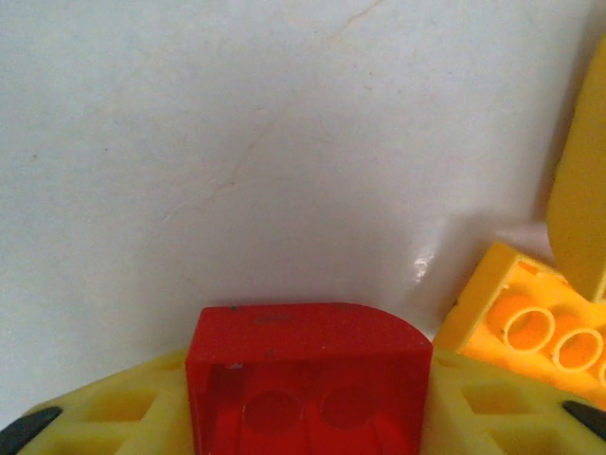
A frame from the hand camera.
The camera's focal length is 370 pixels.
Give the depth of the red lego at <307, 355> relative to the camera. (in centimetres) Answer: 6.8 cm
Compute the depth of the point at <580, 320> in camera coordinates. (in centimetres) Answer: 9.3 cm
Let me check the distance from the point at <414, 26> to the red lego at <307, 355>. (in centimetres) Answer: 7.0 cm
